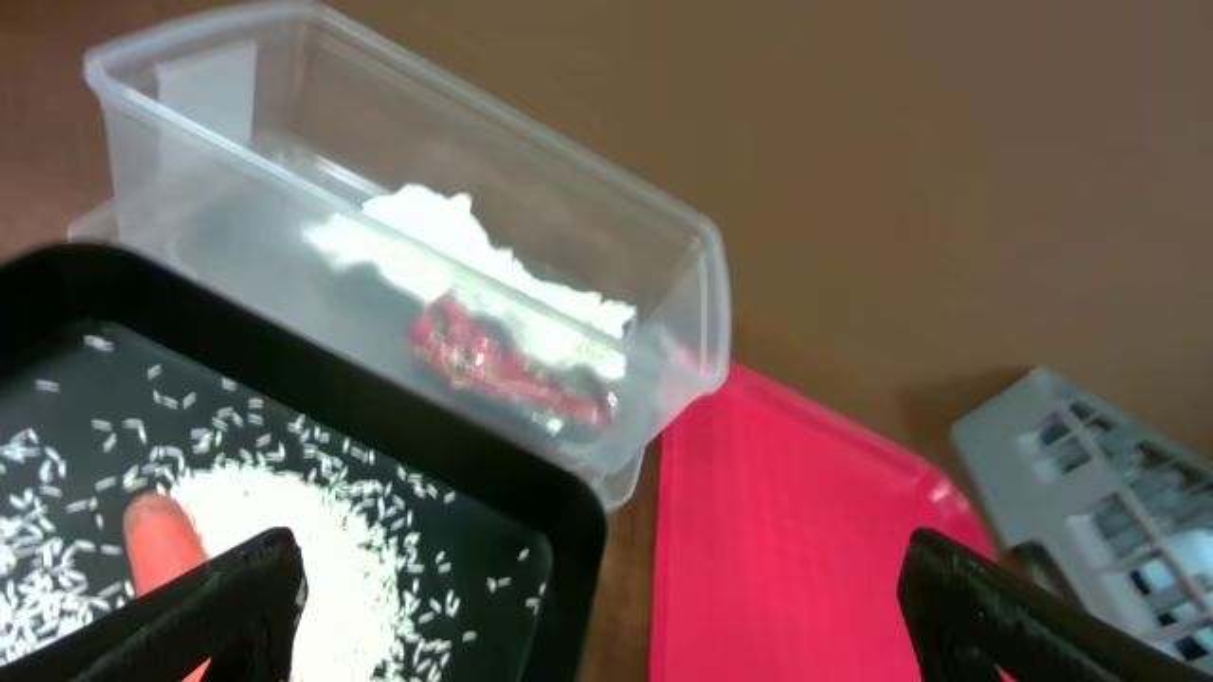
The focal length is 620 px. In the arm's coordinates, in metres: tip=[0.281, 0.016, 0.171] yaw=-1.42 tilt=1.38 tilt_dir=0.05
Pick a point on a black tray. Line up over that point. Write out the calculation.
Black tray: at (380, 410)
Going straight down, the gripper lands: below the picture
Offset right in the picture ≈ -0.040 m
Offset up in the picture ≈ 0.156 m
Picture right, in the arm's axes = (cos(yaw), sin(yaw)) = (cos(-1.42), sin(-1.42)) = (0.150, -0.989)
Picture up, in the arm's axes = (-sin(yaw), cos(yaw)) = (0.989, 0.150)
Move = offset right × picture right + offset up × picture up = -0.040 × (0.150, -0.989) + 0.156 × (0.989, 0.150) = (0.148, 0.063) m
New position = tip + move = (0.281, 0.016) + (0.148, 0.063) = (0.429, 0.079) m
Distance to move = √(0.148² + 0.063²) = 0.161 m
Lined up before the move (within 0.02 m)? 0.161 ≥ 0.02, so no
